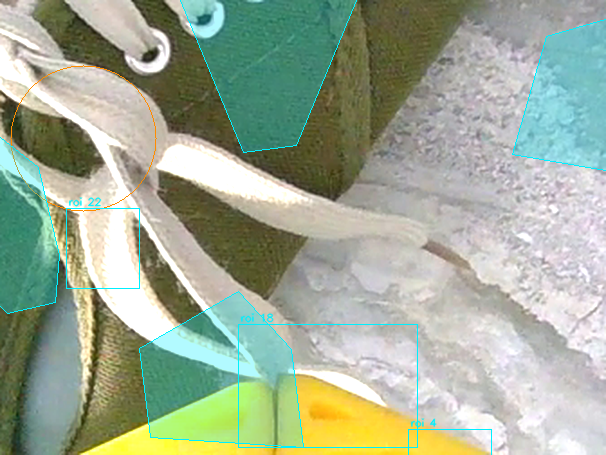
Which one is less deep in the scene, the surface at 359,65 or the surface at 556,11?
The surface at 359,65, I think.
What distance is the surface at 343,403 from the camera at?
Roughly 8.6 centimetres from the viewpoint.
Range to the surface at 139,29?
It's 11.5 centimetres away.
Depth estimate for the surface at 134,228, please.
11.5 centimetres, roughly.
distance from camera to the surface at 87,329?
Roughly 13.3 centimetres.
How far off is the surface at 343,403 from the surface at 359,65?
~6.9 centimetres
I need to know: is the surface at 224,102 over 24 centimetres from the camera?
no
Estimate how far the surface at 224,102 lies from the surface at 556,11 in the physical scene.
Looks like 8.8 centimetres.
